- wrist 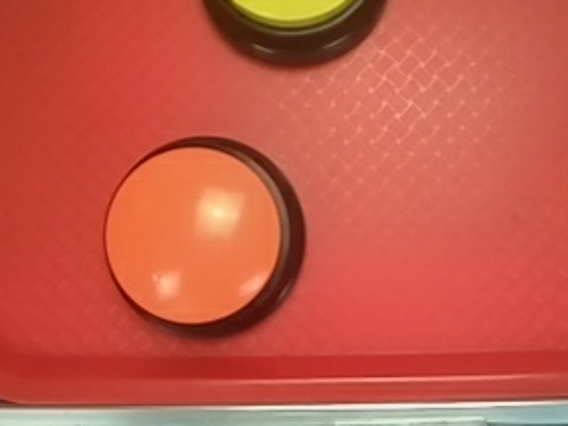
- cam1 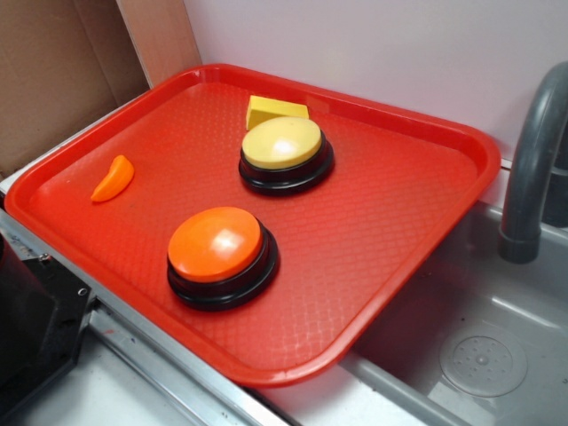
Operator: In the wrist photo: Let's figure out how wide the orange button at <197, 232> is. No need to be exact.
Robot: 78 mm
